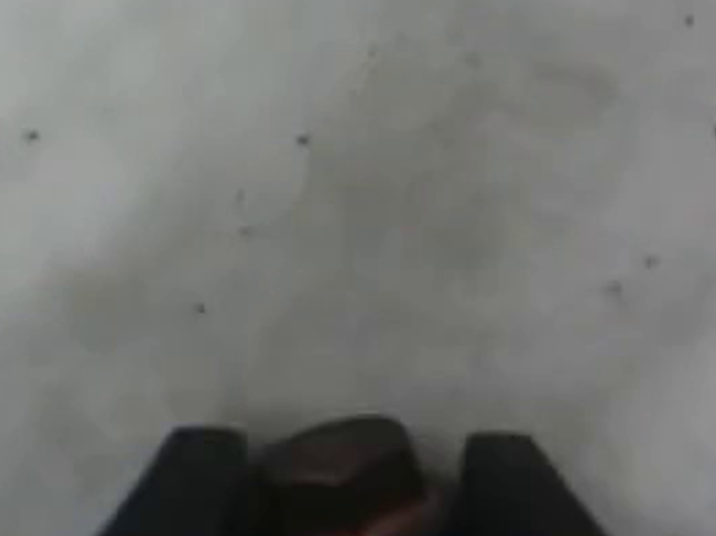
(1) At what distance from the camera does the spot at pixel column 502, row 88 appear?
Solution: It's about 13 centimetres away.
(2) Depth to the dark bolt @ column 341, row 496, please.
Solution: The dark bolt @ column 341, row 496 sits about 11 centimetres away.
(3) I'd like the distance from the camera to the spot at pixel column 363, row 240.
Solution: Roughly 12 centimetres.
(4) What distance is the spot at pixel column 711, row 521 from the camera at?
Solution: 13 centimetres.
(5) Compute the norm of the vector from the dark bolt @ column 341, row 496 to the spot at pixel column 53, row 50.
Solution: They're about 5 centimetres apart.
